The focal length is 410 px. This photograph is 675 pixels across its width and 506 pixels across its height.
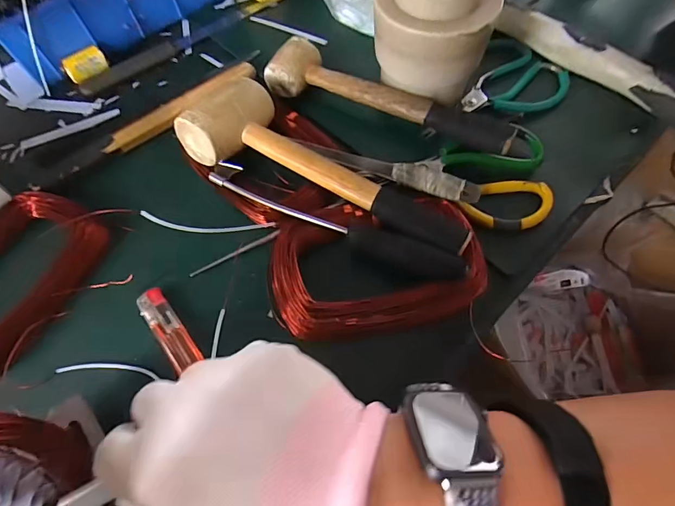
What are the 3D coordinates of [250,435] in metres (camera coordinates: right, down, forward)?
(-0.034, 0.070, 0.158)

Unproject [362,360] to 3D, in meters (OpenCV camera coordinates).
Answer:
(0.021, 0.089, 0.341)

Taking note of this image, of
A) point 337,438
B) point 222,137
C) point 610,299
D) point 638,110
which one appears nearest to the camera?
point 337,438

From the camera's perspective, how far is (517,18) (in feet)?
1.55

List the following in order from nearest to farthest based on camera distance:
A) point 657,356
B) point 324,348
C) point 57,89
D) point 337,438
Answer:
1. point 337,438
2. point 324,348
3. point 57,89
4. point 657,356

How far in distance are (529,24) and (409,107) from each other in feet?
0.65

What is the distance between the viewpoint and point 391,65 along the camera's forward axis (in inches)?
15.80

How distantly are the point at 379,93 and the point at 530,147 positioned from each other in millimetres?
158

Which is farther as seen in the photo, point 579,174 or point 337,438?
point 579,174

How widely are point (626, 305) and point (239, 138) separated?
0.88m

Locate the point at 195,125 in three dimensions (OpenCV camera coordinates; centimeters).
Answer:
(-12.8, -11.5, 36.9)

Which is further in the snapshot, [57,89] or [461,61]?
[57,89]

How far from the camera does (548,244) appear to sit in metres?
0.37

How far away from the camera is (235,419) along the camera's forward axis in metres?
0.16

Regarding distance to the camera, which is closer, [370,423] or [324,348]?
[370,423]

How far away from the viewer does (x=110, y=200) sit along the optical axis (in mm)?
420

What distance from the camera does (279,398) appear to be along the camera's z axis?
0.565 feet

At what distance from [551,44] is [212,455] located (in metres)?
0.51

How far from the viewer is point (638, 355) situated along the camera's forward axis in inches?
33.72

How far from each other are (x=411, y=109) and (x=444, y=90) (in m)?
0.04

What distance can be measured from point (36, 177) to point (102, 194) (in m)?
0.07

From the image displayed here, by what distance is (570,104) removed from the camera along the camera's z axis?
44.2 cm

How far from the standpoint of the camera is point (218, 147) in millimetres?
384
